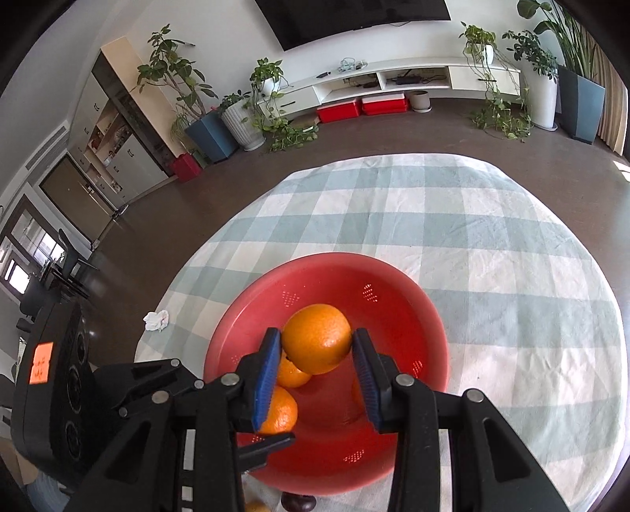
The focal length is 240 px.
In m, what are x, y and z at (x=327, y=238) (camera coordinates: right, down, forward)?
(0.015, -0.045, 0.312)

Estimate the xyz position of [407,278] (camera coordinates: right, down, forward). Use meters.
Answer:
(0.070, 0.004, 0.175)

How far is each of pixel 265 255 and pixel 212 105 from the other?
248.0cm

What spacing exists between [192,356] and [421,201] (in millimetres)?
366

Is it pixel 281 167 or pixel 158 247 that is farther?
pixel 158 247

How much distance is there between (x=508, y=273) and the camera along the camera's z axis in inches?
7.47

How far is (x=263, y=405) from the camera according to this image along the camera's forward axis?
0.08 meters

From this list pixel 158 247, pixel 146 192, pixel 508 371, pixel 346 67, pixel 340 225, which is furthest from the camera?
pixel 146 192

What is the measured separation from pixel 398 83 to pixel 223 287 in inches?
73.39

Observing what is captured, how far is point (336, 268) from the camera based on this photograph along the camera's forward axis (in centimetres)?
21.4

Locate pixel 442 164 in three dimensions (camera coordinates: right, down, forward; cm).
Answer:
(19.8, -17.1, 31.3)

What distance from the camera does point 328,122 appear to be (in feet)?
5.85

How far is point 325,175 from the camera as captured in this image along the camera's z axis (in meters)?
0.40

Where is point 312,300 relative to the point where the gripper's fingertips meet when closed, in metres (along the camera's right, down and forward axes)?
(-0.004, -0.010, 0.109)

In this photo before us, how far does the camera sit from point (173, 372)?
14.5 cm

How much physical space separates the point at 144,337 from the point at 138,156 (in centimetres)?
364.4

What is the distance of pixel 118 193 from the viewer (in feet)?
11.31

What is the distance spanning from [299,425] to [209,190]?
7.142 feet

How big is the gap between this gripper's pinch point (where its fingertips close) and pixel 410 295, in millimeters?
82

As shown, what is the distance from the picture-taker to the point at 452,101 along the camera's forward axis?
4.510 ft

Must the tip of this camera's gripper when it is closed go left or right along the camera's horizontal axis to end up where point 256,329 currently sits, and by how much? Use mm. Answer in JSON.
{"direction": "left", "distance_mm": 60}

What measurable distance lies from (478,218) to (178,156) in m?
3.20

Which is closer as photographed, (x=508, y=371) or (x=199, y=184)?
(x=508, y=371)

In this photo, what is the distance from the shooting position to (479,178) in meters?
0.27

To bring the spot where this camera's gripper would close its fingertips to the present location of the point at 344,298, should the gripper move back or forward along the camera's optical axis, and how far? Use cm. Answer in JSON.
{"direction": "forward", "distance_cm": 9.9}

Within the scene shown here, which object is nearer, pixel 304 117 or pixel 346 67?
pixel 346 67

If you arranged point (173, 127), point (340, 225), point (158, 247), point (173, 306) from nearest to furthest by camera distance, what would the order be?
point (340, 225)
point (173, 306)
point (158, 247)
point (173, 127)
